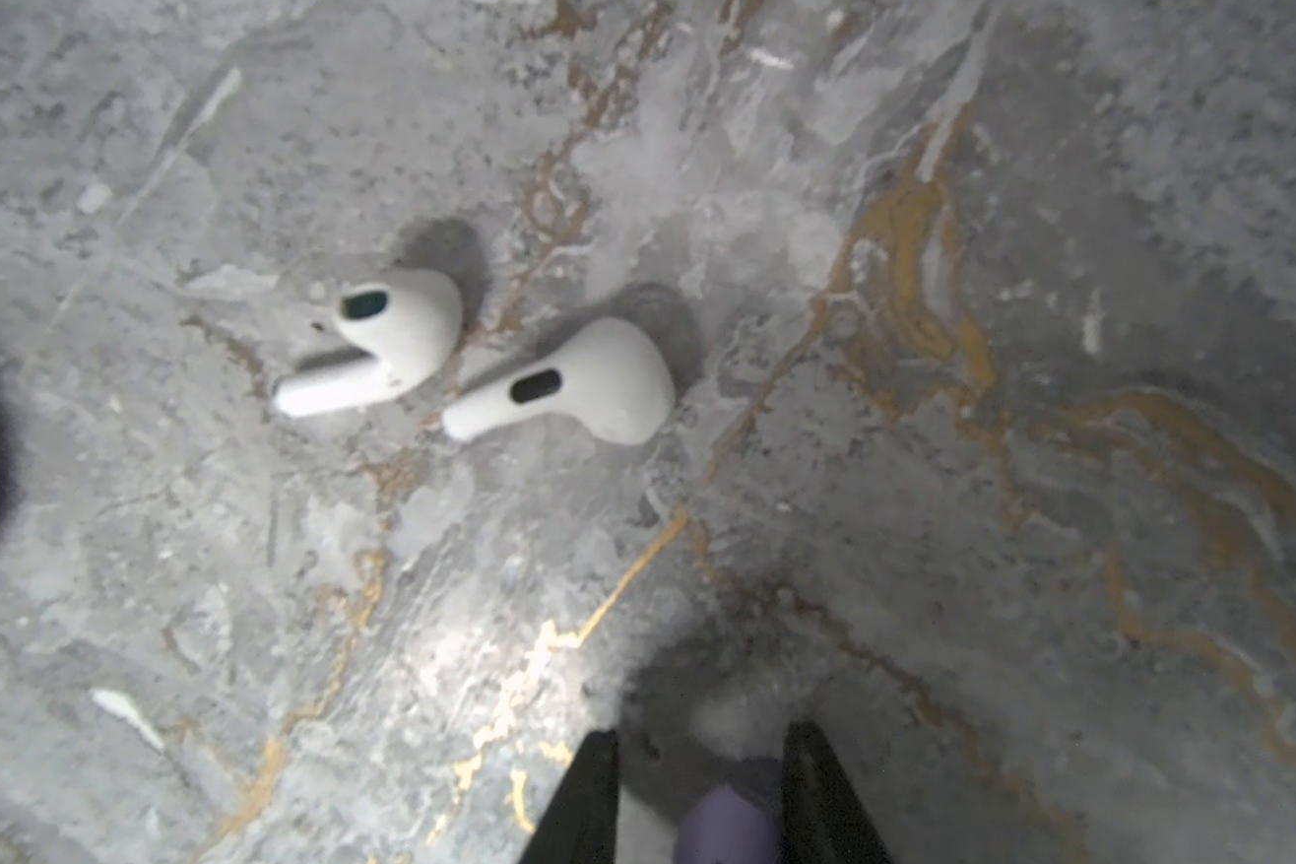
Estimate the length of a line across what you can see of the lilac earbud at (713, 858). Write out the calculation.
Actual size ≈ 1.5 cm
Edge pixels: (672, 859), (781, 857)
Size in the image = √((781 − 672)² + (859 − 857)²) = 109 px
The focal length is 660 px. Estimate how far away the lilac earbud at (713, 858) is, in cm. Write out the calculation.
Depth = focal length × actual size ÷ size in the image = 660 × 1.5 ÷ 109 = 9.1 cm
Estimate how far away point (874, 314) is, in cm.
9.2
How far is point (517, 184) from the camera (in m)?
0.096
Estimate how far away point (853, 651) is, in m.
0.095
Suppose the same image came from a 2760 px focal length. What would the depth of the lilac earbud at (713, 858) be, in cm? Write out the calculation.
Depth = focal length × actual size ÷ size in the image = 2760 × 1.5 ÷ 109 = 38.0 cm
